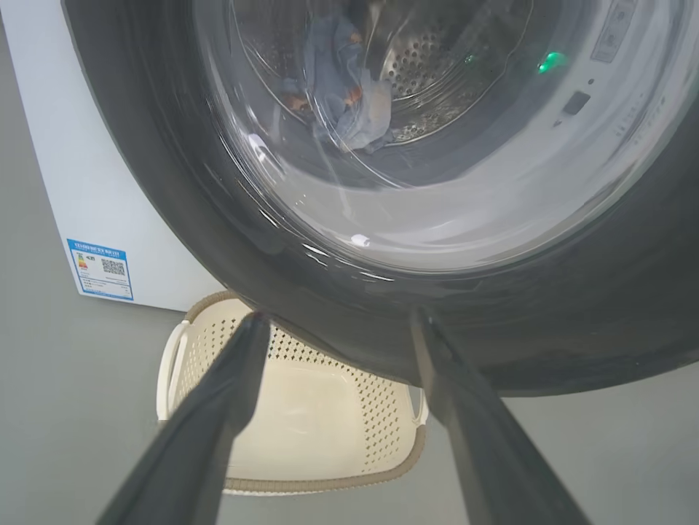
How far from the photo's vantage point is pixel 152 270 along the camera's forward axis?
44.6 cm

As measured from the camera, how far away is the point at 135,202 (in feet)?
1.194

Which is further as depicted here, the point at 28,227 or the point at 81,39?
the point at 28,227

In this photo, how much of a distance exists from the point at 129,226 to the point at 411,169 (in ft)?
1.049

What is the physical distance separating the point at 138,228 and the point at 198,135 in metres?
0.167

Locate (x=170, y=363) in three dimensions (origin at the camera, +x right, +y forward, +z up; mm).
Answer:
(-173, 341, -98)

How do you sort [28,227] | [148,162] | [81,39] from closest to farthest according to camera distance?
[81,39] < [148,162] < [28,227]

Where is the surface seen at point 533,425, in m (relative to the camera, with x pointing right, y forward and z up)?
(0.314, 0.601, -0.279)

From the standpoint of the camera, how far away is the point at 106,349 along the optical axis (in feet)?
1.517

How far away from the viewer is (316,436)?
1.589 ft

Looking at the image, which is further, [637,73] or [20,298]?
[20,298]

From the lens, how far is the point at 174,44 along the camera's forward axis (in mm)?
247

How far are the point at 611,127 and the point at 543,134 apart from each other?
0.201 ft

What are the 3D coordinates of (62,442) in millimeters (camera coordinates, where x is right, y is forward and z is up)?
(-318, 383, -200)

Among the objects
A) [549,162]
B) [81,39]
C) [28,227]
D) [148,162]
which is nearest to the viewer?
[81,39]

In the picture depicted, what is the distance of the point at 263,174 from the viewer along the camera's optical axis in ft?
1.041

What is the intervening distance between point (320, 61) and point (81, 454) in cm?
50.5

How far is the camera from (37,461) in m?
0.364

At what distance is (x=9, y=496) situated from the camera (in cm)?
33.8

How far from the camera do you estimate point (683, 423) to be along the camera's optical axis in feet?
2.402

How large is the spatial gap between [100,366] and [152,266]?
0.479 ft

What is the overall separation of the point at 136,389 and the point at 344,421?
0.917ft
